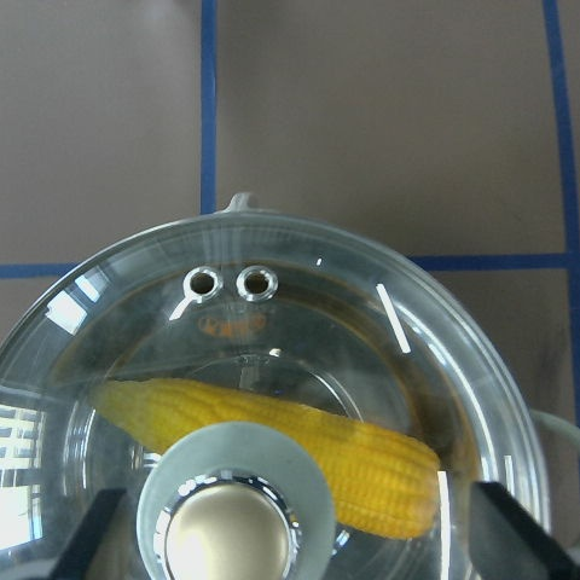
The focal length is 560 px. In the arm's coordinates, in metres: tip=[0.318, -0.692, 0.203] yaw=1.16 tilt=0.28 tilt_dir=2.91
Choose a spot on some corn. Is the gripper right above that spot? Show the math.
Corn: pixel (380, 471)
Spot straight below the gripper: (294, 485)
Error right in the image ≈ 0.041 m
Error up in the image ≈ -0.008 m, ignoring height (the point only appears above the landing spot because of the viewpoint)
Image right, in the arm's axes = (cos(yaw), sin(yaw)) = (cos(1.16), sin(1.16)) = (0.399, 0.917)
Image up, in the arm's axes = (-sin(yaw), cos(yaw)) = (-0.917, 0.399)
Move = error right * image right + error up * image up = 0.041 * (0.399, 0.917) + (-0.008) * (-0.917, 0.399) = (0.024, 0.034) m
Target = tip + move = (0.318, -0.692) + (0.024, 0.034) = (0.342, -0.658) m
Length of the move = sqrt(0.024^2 + 0.034^2) = 0.042 m
Lined up (within 0.02 m)? 0.042 >= 0.02, so no
